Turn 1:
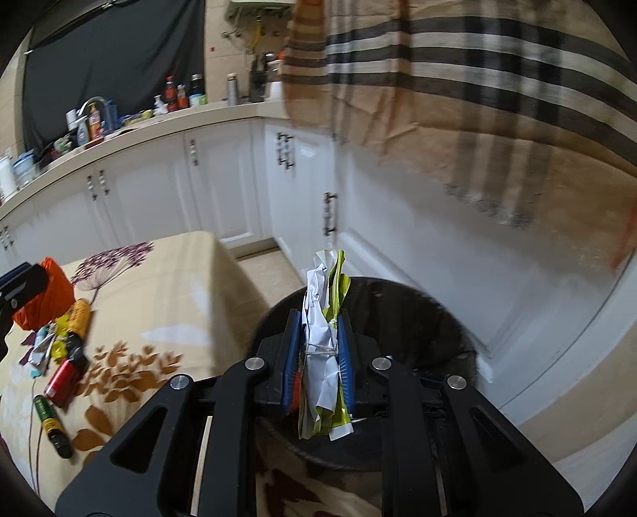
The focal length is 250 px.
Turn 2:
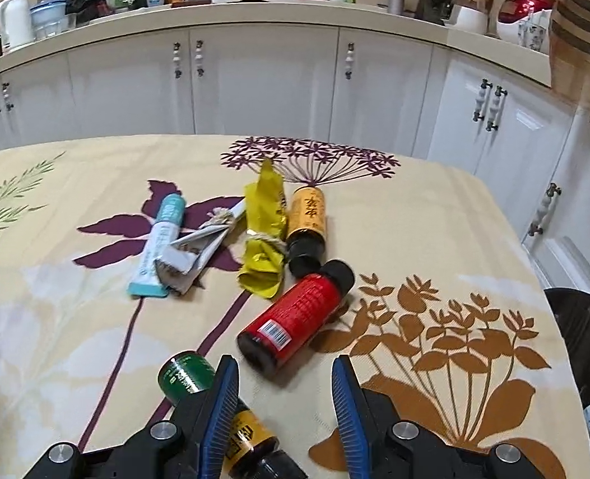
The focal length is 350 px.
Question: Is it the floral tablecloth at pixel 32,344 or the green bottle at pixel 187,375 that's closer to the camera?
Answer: The green bottle

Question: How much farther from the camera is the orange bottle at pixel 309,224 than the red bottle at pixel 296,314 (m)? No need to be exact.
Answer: About 0.06 m

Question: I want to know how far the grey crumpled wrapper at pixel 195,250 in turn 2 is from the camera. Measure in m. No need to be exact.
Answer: About 0.20 m

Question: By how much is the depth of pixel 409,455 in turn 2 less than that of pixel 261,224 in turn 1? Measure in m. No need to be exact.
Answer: 1.20 m

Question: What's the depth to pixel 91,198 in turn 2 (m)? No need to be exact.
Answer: About 0.27 m

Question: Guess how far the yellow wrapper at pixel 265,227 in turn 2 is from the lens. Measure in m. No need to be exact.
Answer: About 0.21 m

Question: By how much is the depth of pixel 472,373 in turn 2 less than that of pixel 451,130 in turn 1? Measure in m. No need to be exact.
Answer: 0.06 m

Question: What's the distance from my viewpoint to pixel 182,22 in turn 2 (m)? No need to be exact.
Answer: About 0.84 m

